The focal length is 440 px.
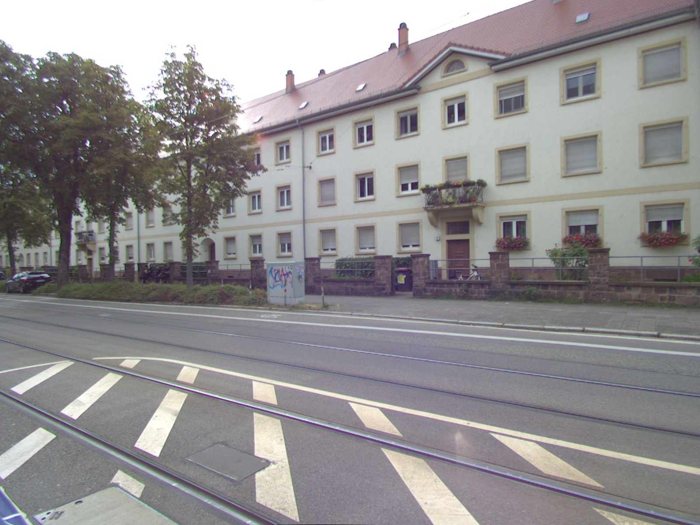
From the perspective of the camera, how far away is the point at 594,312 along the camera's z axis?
11.7m

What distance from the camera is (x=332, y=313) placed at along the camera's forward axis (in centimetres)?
1331

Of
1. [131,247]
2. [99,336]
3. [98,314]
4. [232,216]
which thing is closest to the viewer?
[99,336]

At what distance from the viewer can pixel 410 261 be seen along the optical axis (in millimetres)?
20233

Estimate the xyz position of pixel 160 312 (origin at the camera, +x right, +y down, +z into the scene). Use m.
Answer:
(-6.25, 1.60, 14.05)

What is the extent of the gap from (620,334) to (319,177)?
66.0ft

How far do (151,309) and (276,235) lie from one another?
47.0ft

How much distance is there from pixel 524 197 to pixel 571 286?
7.40 meters

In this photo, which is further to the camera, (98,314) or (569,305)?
(98,314)

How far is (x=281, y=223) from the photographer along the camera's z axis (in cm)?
2862

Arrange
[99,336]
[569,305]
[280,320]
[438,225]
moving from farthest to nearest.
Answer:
[438,225] → [569,305] → [280,320] → [99,336]

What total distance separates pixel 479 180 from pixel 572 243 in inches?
184

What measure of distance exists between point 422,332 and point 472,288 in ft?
22.9

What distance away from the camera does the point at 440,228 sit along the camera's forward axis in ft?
73.6

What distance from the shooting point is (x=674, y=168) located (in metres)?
17.3

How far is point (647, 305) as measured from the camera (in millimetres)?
12407

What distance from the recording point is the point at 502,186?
20.7 metres

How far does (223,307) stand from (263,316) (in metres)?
3.94

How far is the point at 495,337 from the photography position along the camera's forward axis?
8292 mm

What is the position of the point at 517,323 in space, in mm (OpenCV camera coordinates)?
(3962, 1421, 10680)

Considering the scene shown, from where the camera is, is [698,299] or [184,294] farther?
[184,294]

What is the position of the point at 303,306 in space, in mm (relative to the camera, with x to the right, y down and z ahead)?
(-1557, 1427, 14541)

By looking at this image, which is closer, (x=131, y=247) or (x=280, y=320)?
(x=280, y=320)
